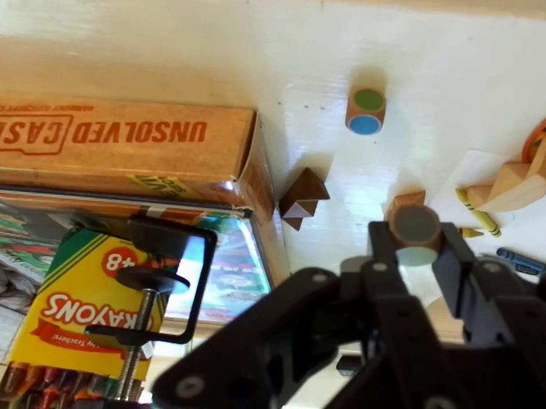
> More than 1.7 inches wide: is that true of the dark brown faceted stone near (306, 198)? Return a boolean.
False
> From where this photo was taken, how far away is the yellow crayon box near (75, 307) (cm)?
It's about 25.5 centimetres away.
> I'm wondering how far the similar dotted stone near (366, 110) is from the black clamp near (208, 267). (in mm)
Straight line: 134 millimetres.
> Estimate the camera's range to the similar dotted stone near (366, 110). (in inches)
Looks like 8.7 inches.
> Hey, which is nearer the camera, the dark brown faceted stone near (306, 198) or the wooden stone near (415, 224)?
The closer one is the wooden stone.
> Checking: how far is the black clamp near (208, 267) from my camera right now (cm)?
Approximately 25.7 centimetres.
